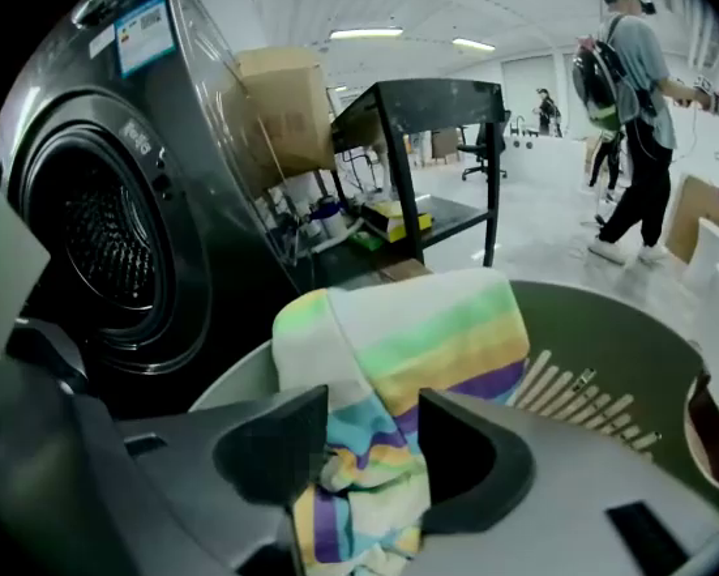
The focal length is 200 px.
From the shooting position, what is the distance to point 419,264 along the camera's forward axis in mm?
650

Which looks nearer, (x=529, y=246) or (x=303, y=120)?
(x=303, y=120)

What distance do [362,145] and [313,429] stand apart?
104.2cm

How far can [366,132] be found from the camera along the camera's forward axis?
2.297 ft

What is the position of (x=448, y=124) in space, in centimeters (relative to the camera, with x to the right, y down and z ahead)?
(24.7, -47.3, 43.9)

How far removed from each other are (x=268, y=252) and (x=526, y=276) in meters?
1.123

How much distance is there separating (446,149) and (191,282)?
413.0cm

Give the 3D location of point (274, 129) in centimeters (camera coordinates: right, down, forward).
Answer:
(-32.2, -58.5, 59.4)

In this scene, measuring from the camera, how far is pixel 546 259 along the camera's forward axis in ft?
2.769

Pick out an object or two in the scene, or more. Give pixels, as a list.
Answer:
- striped cloth (402, 336)

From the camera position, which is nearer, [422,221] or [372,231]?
[422,221]

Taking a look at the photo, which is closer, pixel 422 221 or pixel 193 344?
pixel 193 344

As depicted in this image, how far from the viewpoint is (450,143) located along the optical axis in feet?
9.488

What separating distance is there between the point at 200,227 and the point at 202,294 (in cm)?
9.7

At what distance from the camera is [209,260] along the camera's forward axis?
0.220 metres

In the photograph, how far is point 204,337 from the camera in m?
0.273

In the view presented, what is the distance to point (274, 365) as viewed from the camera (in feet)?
0.421

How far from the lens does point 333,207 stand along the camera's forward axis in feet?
2.970
